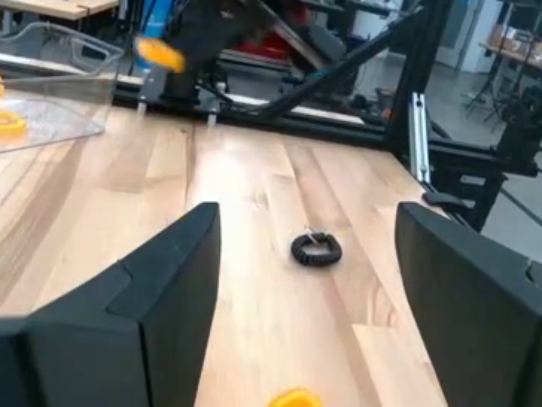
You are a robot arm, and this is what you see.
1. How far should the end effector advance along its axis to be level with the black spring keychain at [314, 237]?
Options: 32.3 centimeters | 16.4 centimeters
32.3 centimeters
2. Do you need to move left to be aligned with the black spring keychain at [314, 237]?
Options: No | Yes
No
